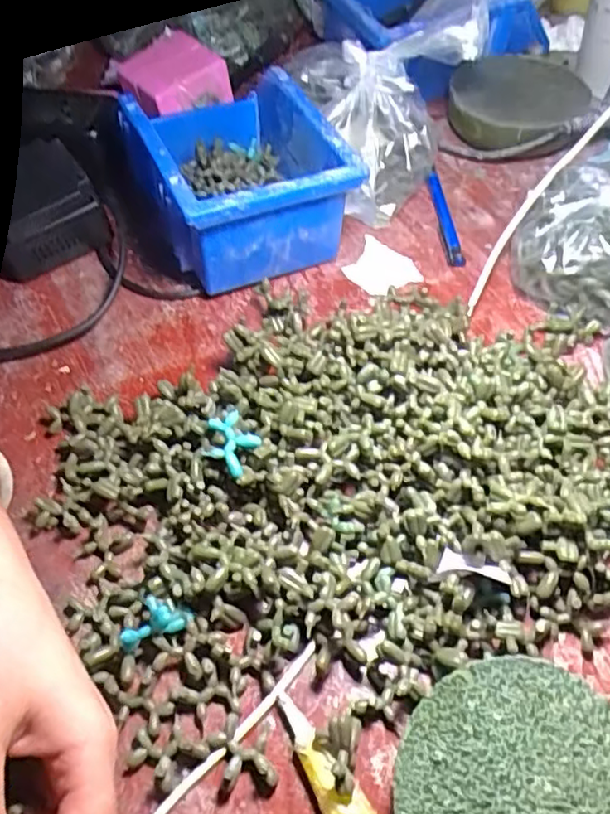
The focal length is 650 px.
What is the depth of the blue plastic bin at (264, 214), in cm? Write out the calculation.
Opposite edges: (148, 205), (348, 145)
Actual size: about 14.9 cm
Size in pixels = sqrt((348 - 148)^2 + (205 - 145)^2) = 209 px
Depth = focal length * actual size / size in pixels = 650 * 14.9 / 209 = 46.3 cm
